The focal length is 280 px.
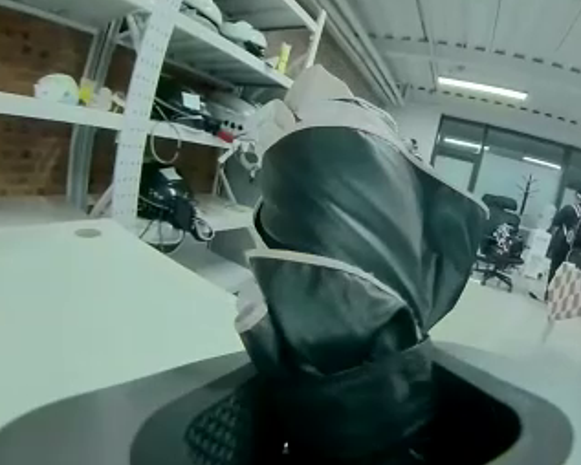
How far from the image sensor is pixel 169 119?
42.76 inches

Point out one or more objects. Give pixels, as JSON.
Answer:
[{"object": "table", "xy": [32, 291]}, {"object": "umbrella", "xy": [360, 237]}]

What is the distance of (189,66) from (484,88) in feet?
11.38

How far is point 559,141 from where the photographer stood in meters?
3.28

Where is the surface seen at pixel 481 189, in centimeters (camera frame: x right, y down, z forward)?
(336.6, -73.9, 415.2)

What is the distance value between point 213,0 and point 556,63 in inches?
138.58

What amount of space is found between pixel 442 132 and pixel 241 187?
13.824ft

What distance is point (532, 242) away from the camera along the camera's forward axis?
345.1 cm

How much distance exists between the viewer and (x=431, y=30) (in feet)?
7.86

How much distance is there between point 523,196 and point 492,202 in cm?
94.7

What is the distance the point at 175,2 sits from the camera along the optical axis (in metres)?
0.81

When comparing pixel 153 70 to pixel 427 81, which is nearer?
pixel 153 70

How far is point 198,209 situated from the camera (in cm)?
152.4

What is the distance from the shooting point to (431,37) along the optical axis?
8.350 ft

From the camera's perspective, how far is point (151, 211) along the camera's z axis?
3.859ft

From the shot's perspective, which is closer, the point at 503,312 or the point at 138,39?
the point at 138,39

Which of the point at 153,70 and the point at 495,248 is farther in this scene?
the point at 495,248

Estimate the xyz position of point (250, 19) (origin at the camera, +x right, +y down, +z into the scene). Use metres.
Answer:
(-0.322, -1.403, 1.566)
